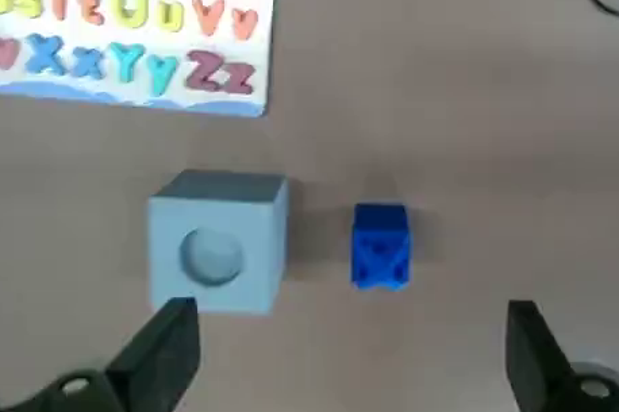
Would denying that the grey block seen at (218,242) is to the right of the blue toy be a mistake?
no
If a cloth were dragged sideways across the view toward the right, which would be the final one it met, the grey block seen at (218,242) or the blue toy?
the blue toy
